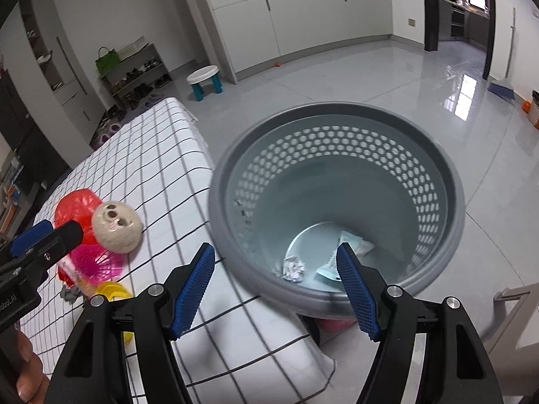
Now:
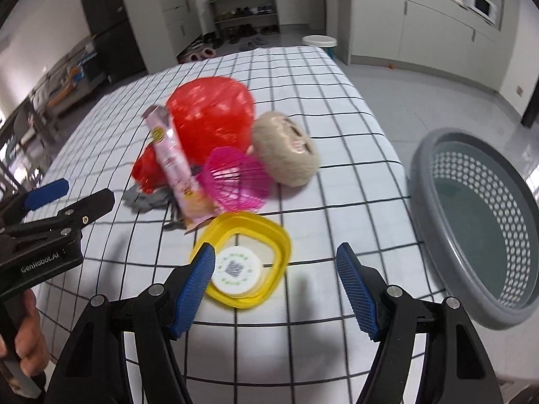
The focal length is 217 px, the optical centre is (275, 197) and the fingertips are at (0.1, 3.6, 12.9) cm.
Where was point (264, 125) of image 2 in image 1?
[94, 220]
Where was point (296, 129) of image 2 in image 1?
[114, 212]
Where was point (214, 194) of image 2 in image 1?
[97, 275]
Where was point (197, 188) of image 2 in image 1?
[81, 276]
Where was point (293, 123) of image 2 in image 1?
[112, 207]
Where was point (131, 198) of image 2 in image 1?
[63, 295]
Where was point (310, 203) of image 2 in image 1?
[143, 258]
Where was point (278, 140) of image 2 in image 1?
[100, 228]
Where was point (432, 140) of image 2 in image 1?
[231, 149]
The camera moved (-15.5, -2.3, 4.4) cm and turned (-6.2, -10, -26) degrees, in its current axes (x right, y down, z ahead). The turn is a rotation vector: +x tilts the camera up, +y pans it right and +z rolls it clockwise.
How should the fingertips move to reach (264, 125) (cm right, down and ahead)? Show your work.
In image 1: (94, 220)
Lens distortion: too large to triangulate
Estimated depth ≈ 17.3 cm
Right of the camera ≈ -0.9 cm
Down from the camera ≈ -6.0 cm
From the fingertips = (right, down, depth) − fingertips = (-0.9, -6.0, 17.3) − (0.1, 3.6, 12.9) = (-1.0, -9.6, 4.4) cm
Is that point where the fingertips would close? no
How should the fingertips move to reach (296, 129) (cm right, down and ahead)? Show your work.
In image 1: (114, 212)
Lens distortion: too large to triangulate
Estimated depth ≈ 18.2 cm
Right of the camera ≈ 1.9 cm
Down from the camera ≈ -5.9 cm
From the fingertips = (right, down, depth) − fingertips = (1.9, -5.9, 18.2) − (0.1, 3.6, 12.9) = (1.8, -9.5, 5.3) cm
Is that point where the fingertips would close? no
